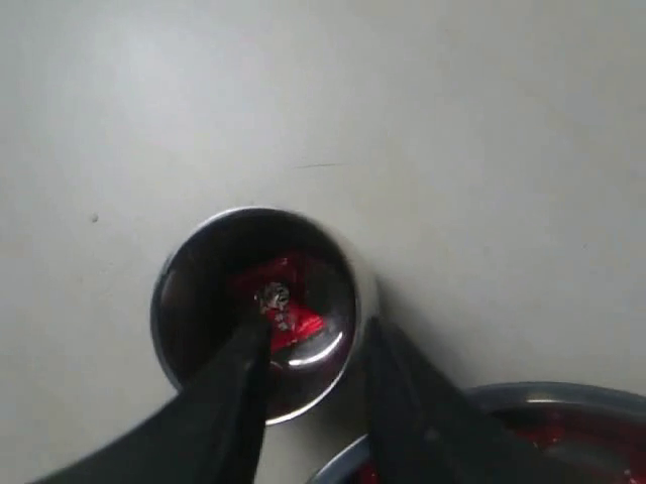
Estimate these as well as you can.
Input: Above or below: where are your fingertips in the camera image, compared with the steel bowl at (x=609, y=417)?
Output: above
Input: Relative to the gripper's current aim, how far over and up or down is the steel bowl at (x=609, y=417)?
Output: 99 mm to the right, 51 mm down
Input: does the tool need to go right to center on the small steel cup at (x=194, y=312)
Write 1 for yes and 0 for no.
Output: 0
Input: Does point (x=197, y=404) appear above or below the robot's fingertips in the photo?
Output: below
